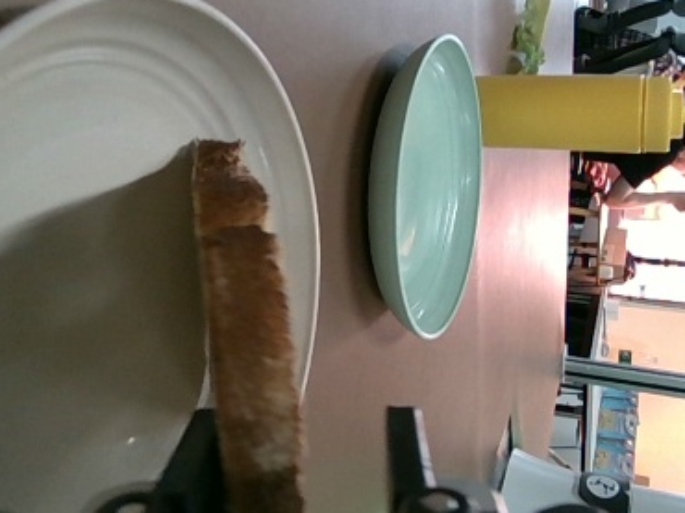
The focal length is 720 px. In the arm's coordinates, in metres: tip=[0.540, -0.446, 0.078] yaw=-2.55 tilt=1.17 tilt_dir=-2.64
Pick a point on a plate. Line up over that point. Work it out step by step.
Plate: at (0, 349)
Going straight down, the gripper lands at: (50, 390)
Offset right in the image: about -0.014 m
Offset up in the image: about 0.018 m
Image right, in the arm's axes = (cos(yaw), sin(yaw)) = (cos(-2.55), sin(-2.55)) = (-0.830, -0.558)
Image up, in the arm's axes = (-sin(yaw), cos(yaw)) = (0.558, -0.830)
Move = offset right * image right + offset up * image up = -0.014 * (-0.830, -0.558) + 0.018 * (0.558, -0.830) = (0.022, -0.007) m
New position = tip + move = (0.540, -0.446) + (0.022, -0.007) = (0.562, -0.453) m
Length of the move = sqrt(0.022^2 + (-0.007)^2) = 0.023 m
Lined up before moving (within 0.02 m)? 0.023 >= 0.02, so no
